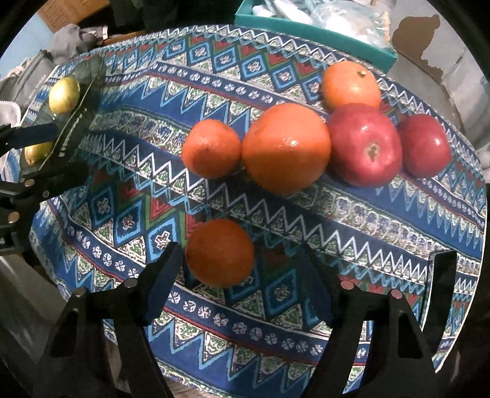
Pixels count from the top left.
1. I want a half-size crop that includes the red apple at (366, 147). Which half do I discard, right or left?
Left.
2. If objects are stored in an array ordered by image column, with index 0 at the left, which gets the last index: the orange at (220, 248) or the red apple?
The red apple.
